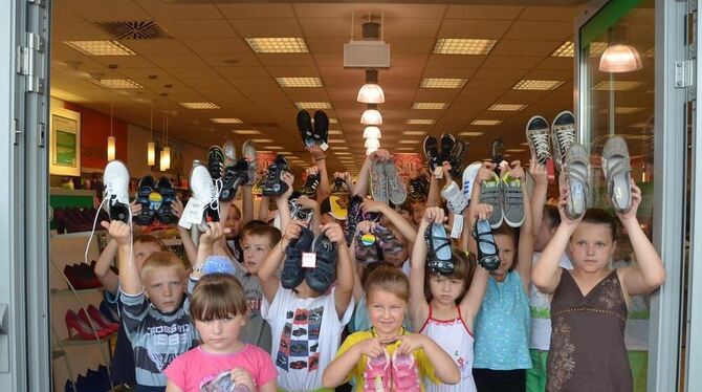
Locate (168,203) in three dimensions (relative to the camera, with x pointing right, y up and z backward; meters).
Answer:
(-0.78, -0.03, -2.56)

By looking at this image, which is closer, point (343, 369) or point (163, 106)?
point (343, 369)

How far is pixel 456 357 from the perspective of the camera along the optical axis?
2.28 meters

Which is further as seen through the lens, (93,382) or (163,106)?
(163,106)

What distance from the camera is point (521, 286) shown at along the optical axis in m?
2.55

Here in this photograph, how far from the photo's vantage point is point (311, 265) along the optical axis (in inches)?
87.7

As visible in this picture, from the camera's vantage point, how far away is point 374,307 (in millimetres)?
2035

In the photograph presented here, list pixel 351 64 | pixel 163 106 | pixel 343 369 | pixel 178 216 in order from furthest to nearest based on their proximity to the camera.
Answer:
pixel 163 106, pixel 351 64, pixel 178 216, pixel 343 369

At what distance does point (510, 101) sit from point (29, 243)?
29.2 feet

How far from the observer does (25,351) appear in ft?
5.31

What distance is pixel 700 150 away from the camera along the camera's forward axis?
1606 mm

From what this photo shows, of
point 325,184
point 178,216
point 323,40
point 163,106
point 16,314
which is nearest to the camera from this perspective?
point 16,314

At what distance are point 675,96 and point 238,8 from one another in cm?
428

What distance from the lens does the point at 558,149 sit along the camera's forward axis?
2459 mm

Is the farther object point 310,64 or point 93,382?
point 310,64

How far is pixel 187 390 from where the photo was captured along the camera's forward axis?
1834 mm

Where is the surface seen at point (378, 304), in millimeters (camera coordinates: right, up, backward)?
(94, -368, -2031)

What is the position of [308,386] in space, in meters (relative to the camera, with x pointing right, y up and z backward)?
(-0.17, -0.74, -2.33)

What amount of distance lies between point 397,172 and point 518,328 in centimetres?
110

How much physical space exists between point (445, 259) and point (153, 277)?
114 cm

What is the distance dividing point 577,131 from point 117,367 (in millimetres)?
2520

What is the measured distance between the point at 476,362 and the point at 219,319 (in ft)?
3.61

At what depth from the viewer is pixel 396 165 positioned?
11.1 ft
